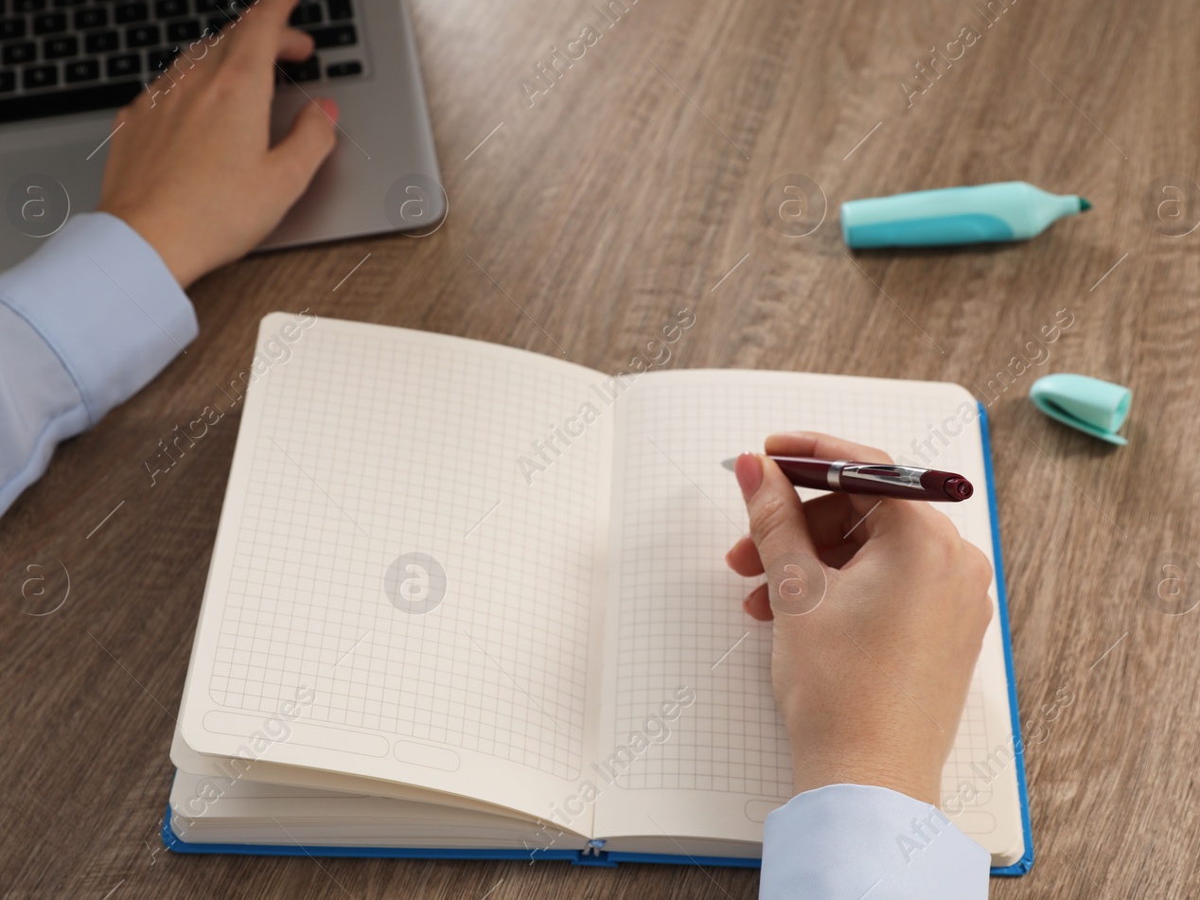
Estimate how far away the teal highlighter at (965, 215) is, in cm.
91.2
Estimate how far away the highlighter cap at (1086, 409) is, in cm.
82.8
